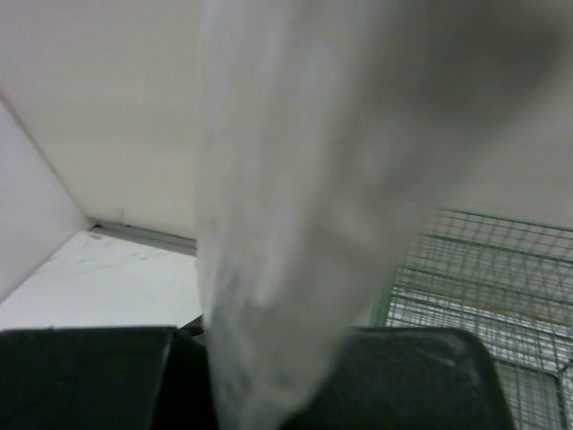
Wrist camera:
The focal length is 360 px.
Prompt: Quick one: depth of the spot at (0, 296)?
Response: 25.4 in

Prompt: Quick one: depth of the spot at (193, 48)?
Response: 17.1 in

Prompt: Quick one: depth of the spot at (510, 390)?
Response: 17.6 in

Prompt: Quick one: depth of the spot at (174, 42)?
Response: 17.2 in

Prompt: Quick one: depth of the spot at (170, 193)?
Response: 25.1 in

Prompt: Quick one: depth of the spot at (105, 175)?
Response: 26.1 in

